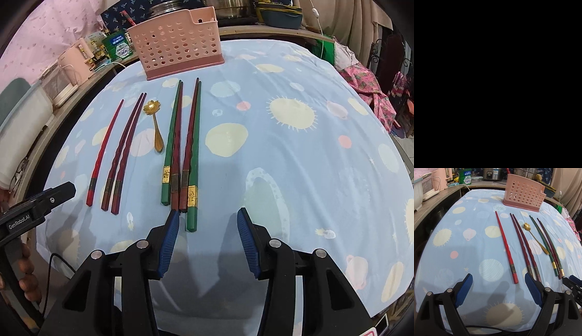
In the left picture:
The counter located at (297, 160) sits 5in from the camera.
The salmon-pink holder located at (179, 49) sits 10in from the camera.
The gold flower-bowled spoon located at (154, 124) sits 8in from the camera.
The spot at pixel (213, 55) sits 11in from the camera.
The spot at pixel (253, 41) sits 15in from the camera.
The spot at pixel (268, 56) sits 11in from the camera.
